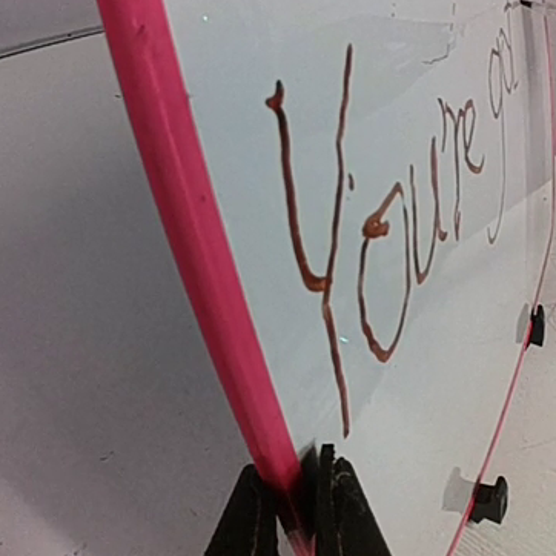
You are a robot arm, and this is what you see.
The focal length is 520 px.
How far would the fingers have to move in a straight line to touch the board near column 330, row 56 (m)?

Around 0.079 meters to the board near column 330, row 56.

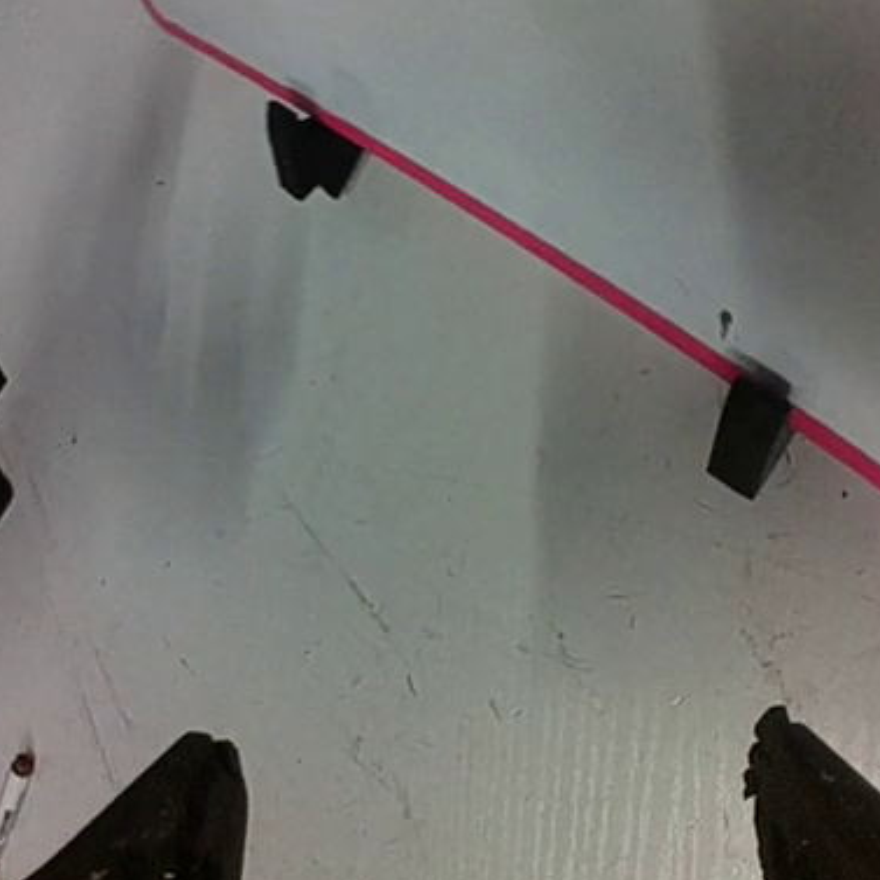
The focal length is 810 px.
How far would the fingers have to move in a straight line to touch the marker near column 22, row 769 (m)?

Around 0.351 meters to the marker near column 22, row 769.

